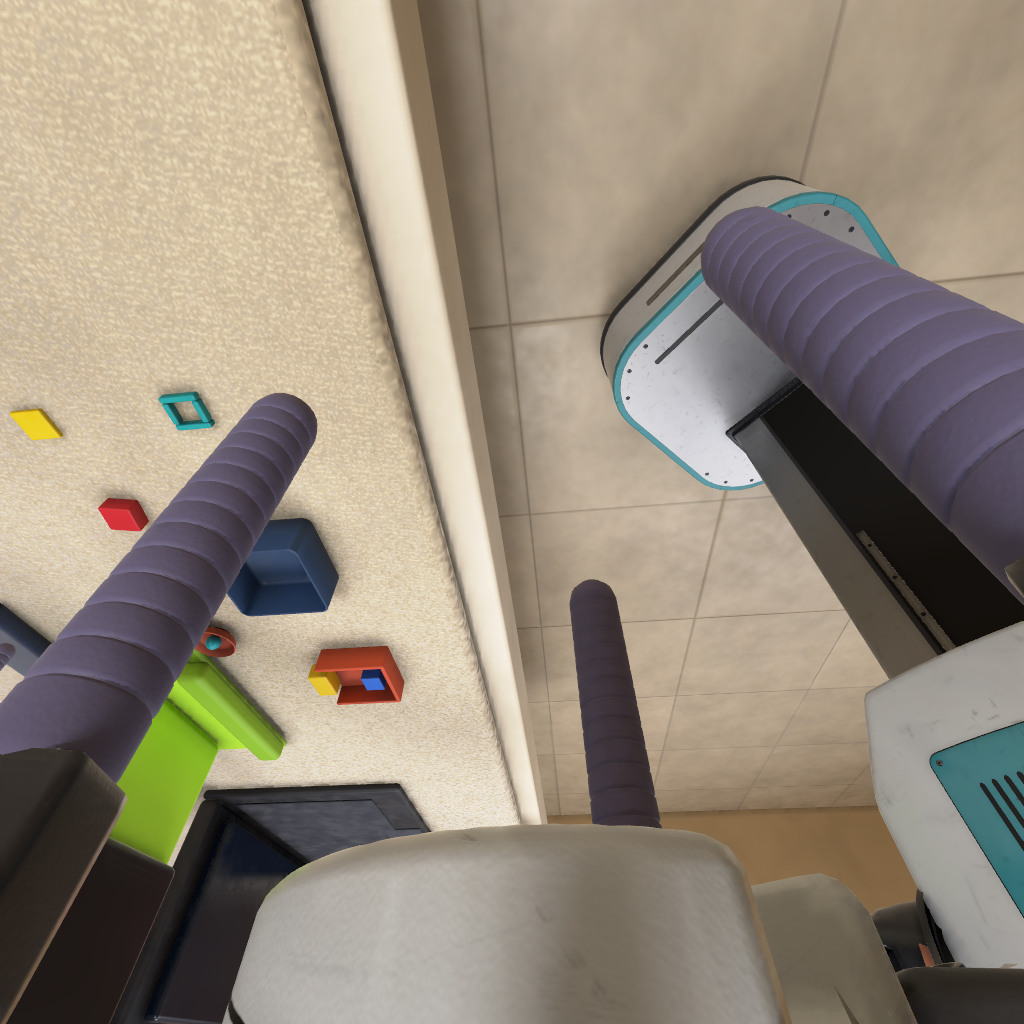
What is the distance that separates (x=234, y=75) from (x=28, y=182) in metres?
0.171

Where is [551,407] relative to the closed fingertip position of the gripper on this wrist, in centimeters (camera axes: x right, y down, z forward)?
(9.9, -25.8, 113.9)

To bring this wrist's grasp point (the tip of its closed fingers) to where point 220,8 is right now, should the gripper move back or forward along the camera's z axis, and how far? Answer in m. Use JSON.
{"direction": "forward", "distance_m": 0.137}

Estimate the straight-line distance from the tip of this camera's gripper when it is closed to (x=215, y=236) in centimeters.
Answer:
35.7

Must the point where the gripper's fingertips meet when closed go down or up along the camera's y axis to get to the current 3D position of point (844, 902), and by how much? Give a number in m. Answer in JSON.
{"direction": "down", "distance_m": 0.057}

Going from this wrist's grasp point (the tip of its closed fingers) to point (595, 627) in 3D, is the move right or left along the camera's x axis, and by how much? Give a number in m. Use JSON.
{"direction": "right", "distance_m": 0.021}

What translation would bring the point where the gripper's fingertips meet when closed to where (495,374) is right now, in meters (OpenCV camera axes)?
(-0.047, -0.328, 1.079)

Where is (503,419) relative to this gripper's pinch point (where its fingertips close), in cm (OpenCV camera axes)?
(-2.9, -23.0, 116.3)

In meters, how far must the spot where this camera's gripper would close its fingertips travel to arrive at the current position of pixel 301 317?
0.336

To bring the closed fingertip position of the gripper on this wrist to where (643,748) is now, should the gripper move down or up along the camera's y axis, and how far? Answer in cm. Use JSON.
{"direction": "down", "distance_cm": 8.4}

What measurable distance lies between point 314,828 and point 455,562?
3.146 feet

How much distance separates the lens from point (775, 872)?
3000 mm

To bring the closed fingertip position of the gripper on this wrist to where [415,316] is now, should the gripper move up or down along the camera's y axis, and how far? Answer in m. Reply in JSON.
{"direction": "up", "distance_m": 0.156}

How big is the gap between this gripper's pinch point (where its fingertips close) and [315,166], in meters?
0.315

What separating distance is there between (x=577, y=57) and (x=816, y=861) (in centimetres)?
410.8

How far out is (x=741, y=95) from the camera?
86.7 cm

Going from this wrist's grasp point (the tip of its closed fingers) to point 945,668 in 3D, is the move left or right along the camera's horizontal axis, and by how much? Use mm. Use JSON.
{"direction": "right", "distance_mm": 353}

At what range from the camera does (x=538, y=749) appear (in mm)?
2660

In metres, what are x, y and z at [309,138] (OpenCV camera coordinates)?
(-0.133, -0.245, 0.316)

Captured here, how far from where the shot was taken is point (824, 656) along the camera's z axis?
204.9cm
